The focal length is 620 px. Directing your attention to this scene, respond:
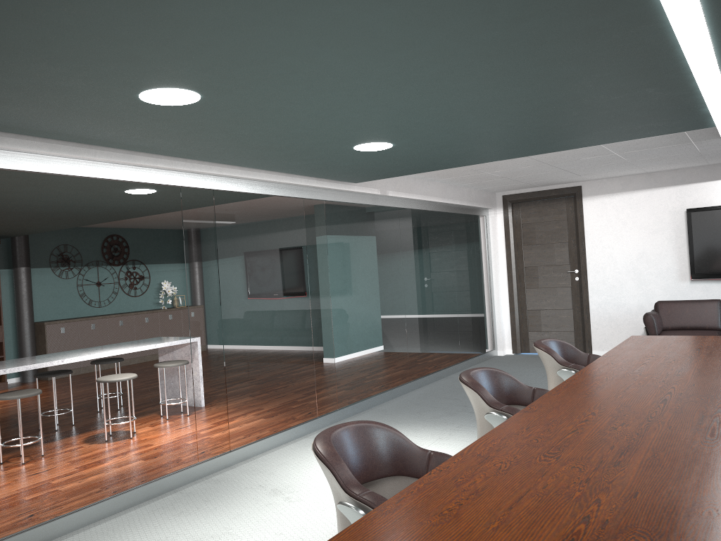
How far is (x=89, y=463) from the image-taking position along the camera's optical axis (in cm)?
452

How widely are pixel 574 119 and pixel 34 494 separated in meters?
3.97

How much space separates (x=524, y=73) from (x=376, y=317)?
3.60 meters

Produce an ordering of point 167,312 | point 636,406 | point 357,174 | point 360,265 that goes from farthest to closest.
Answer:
point 167,312, point 360,265, point 357,174, point 636,406

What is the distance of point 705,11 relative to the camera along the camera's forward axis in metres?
2.03

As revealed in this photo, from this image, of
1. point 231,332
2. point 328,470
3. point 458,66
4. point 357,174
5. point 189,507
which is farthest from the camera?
point 357,174

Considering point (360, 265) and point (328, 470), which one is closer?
point (328, 470)

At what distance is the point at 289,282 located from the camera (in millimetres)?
4865

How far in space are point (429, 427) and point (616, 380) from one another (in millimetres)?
2324

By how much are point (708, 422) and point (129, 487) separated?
10.9ft

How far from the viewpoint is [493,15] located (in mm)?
1953

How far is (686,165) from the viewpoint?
6986 mm

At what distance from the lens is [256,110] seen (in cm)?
289

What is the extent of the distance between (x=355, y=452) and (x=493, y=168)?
4.72m

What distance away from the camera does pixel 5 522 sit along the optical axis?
346 cm

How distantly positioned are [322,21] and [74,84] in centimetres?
106

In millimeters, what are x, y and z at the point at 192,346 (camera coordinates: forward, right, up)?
(4038, -1086, -494)

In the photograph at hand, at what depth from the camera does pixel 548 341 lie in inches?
153

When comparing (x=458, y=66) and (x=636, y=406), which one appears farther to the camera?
(x=458, y=66)

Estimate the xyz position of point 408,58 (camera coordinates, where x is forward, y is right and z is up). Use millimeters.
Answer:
(2304, 175, 781)

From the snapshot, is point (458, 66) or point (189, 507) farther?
point (189, 507)

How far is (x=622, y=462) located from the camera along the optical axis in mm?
1673

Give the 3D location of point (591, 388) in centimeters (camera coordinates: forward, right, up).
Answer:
(263, 97, -50)
